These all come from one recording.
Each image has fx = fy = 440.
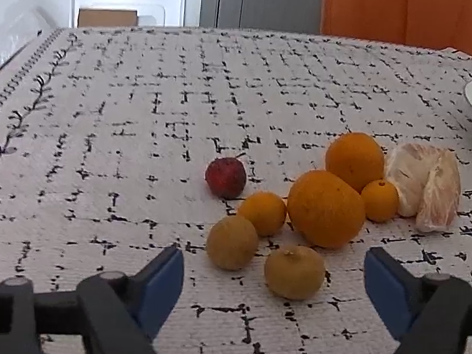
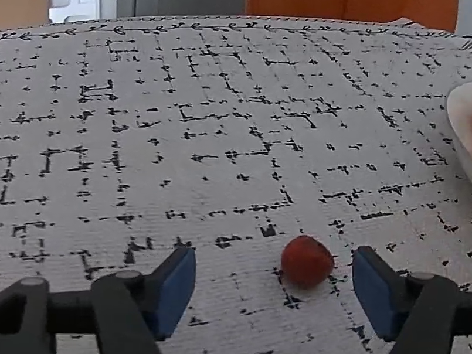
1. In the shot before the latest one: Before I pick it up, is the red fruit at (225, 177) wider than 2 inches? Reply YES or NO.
NO.
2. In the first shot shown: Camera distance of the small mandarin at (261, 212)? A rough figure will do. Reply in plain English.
About 9 inches.
